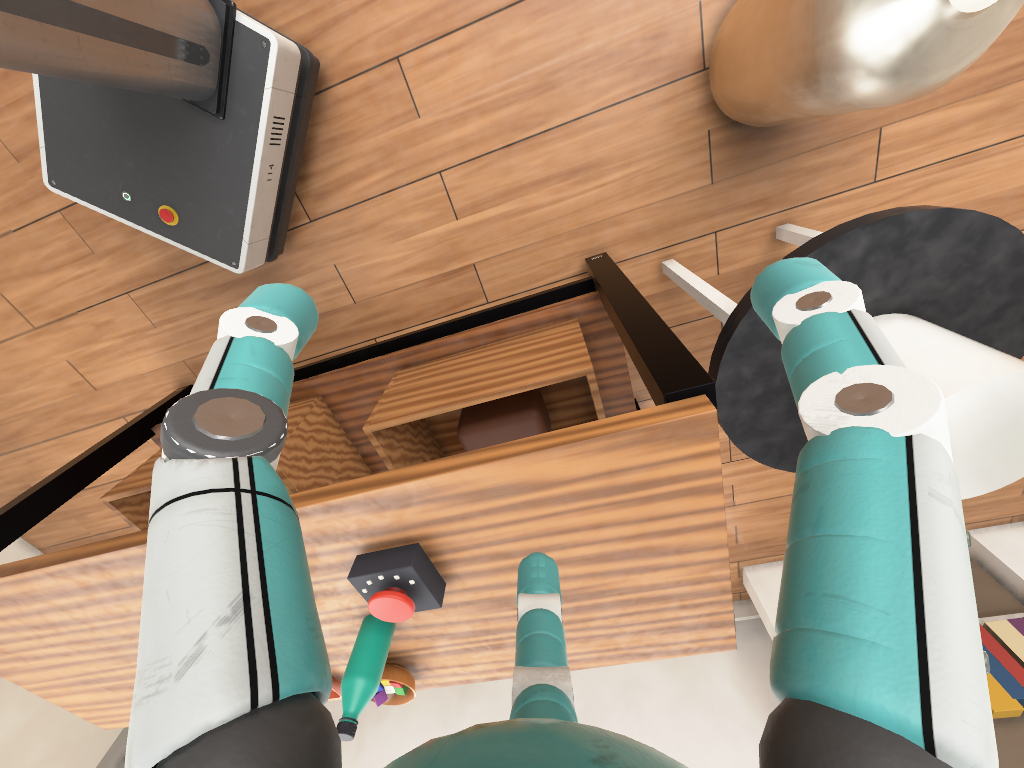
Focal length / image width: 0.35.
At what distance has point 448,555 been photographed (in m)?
0.68

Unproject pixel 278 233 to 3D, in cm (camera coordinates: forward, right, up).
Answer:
(116.1, -69.2, 44.6)

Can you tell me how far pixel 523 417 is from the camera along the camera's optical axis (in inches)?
42.54

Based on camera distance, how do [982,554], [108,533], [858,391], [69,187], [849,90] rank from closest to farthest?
[858,391]
[849,90]
[69,187]
[982,554]
[108,533]

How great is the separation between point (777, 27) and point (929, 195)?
2.784 feet

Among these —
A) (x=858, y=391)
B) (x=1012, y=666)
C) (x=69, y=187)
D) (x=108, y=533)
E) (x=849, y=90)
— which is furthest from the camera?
(x=108, y=533)

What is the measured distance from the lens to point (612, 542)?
64.7cm

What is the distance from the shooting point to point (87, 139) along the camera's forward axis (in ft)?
3.04

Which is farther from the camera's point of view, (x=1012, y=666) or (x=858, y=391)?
(x=1012, y=666)

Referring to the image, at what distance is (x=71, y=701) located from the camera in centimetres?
101.9

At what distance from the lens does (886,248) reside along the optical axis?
0.65 m

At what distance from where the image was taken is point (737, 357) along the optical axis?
0.76m

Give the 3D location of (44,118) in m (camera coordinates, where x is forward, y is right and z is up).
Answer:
(0.906, -1.081, 0.614)

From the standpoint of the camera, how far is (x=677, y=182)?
3.793ft

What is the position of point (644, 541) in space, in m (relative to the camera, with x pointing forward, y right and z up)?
(0.643, 0.218, -0.259)

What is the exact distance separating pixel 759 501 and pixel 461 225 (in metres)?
1.75

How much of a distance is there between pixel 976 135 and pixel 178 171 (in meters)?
2.10

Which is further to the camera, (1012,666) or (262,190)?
(1012,666)

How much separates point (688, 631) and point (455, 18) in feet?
4.95

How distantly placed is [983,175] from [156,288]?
261.8 cm

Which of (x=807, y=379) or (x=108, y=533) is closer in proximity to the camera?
(x=807, y=379)

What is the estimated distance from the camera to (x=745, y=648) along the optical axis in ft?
6.92

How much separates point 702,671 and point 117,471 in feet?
10.07
